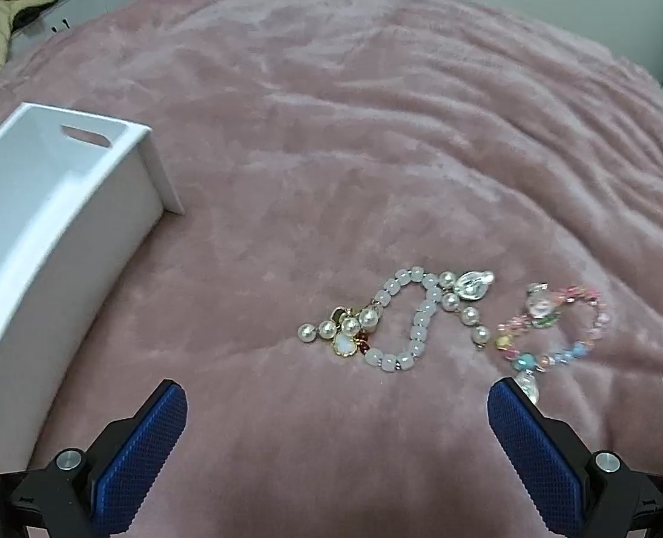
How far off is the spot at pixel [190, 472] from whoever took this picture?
18.8 cm.
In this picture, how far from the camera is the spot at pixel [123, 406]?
20.9 cm.
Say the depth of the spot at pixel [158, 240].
28.1 cm.
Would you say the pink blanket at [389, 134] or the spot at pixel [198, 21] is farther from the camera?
The spot at pixel [198, 21].
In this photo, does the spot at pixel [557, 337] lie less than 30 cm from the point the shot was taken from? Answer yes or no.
Yes.
